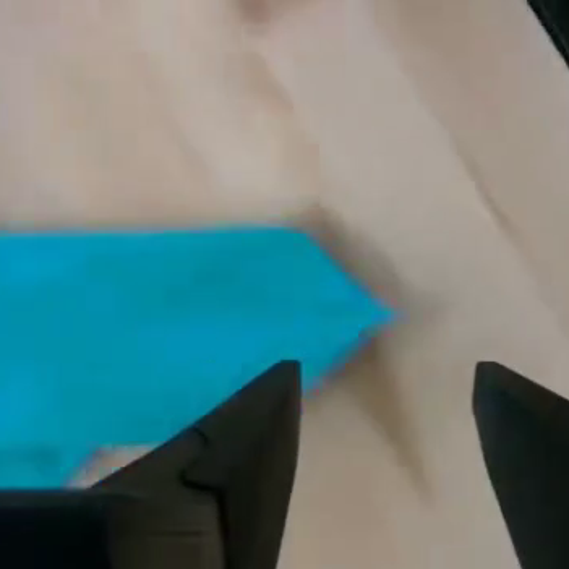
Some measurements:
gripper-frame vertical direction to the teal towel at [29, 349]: down
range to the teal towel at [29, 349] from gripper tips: 14.2 cm
